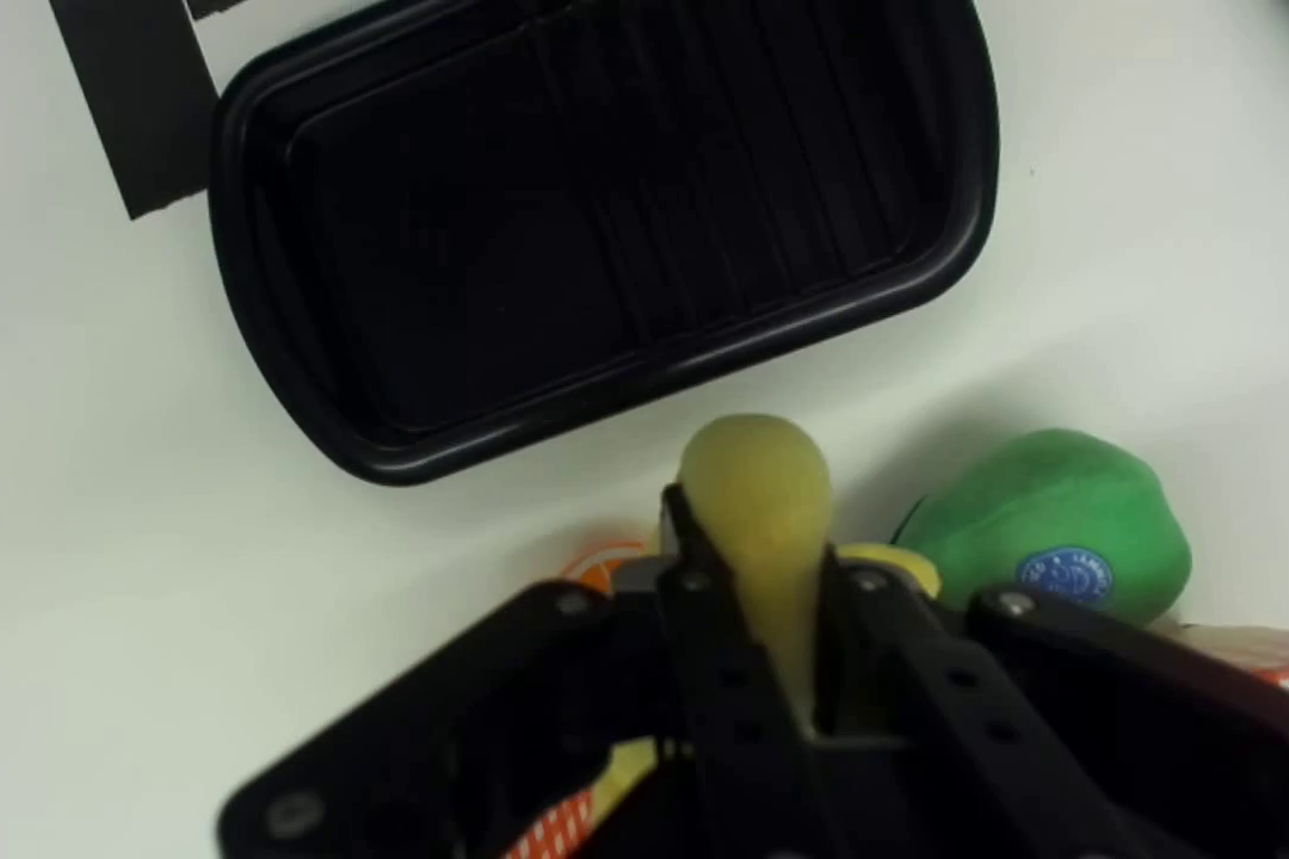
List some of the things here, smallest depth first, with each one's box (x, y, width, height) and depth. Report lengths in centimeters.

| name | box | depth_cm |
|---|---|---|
| green plush toy | [894, 430, 297, 196] | 24.7 |
| black plastic tray | [211, 0, 787, 484] | 31.7 |
| black tape strip | [51, 0, 166, 218] | 32.9 |

